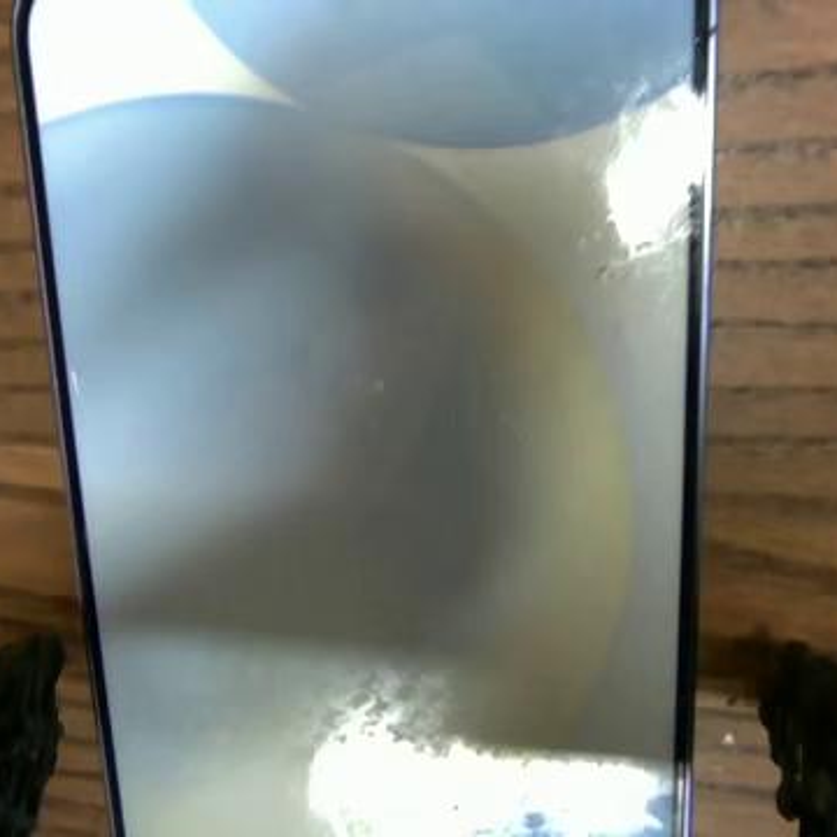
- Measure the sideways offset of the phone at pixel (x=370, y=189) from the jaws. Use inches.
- Best guess: 0.2 inches left.
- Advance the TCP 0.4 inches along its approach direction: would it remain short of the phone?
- yes
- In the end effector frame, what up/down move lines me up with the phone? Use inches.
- Just 2.3 inches up.
